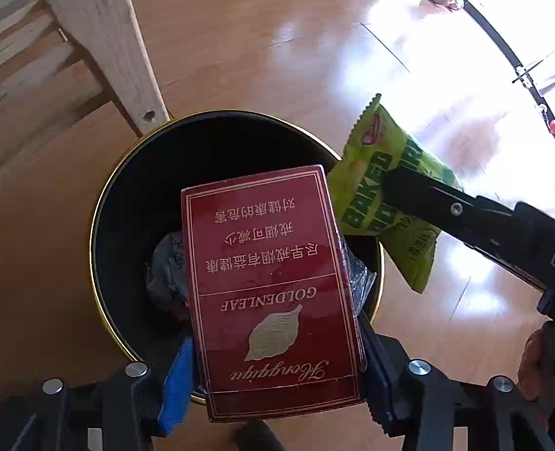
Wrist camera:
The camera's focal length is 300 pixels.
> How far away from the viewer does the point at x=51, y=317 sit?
35.9 centimetres
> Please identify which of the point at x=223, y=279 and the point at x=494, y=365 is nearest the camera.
The point at x=223, y=279
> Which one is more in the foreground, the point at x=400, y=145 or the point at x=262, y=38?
The point at x=400, y=145
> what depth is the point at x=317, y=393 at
8.4 centimetres
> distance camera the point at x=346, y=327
8.9 centimetres
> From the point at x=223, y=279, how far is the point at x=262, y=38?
73.7 centimetres
